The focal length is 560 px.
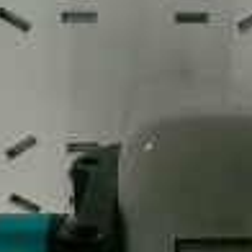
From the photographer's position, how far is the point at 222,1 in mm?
129

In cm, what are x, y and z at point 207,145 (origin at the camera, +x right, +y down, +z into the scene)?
(1.2, 0.3, 8.4)

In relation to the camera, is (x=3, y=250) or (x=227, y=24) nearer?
(x=3, y=250)

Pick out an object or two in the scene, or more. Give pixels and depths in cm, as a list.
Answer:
- white power strip (119, 50): 12.9 cm

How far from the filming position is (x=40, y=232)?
89 mm

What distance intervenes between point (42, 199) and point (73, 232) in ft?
0.17

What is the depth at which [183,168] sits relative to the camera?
8.5 centimetres

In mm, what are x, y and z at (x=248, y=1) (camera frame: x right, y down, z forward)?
(28, -28, 130)

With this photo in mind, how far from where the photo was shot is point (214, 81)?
12.8cm

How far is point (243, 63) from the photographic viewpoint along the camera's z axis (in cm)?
13.2

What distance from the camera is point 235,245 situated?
0.09 metres

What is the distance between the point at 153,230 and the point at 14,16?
63 mm

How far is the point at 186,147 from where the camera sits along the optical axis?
3.31 inches

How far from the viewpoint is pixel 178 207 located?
0.280 ft

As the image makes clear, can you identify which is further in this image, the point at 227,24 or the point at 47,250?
the point at 227,24

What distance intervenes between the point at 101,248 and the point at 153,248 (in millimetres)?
11

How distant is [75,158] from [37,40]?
0.03 m
